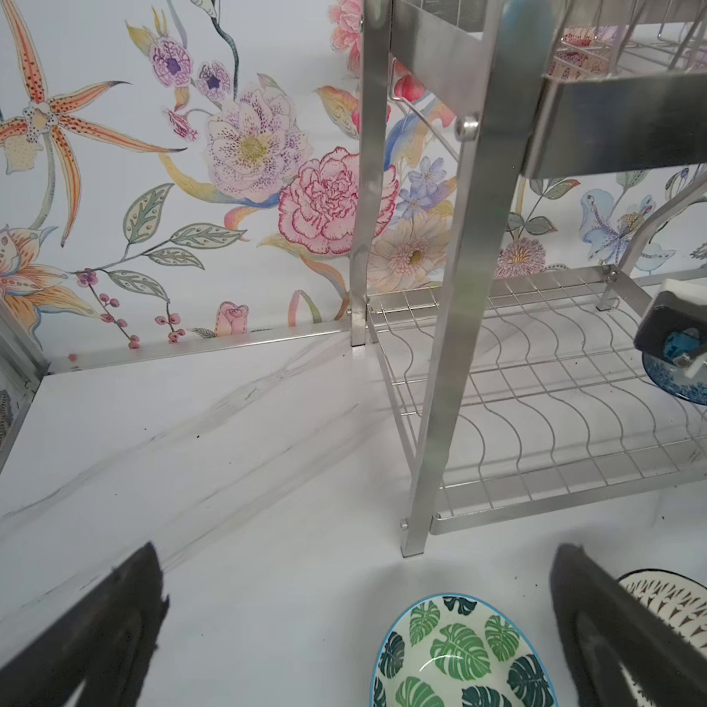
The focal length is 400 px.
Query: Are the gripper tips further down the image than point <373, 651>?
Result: no
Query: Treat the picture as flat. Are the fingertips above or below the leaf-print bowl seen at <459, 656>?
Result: above
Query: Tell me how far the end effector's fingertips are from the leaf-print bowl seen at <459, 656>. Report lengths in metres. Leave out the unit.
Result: 0.289
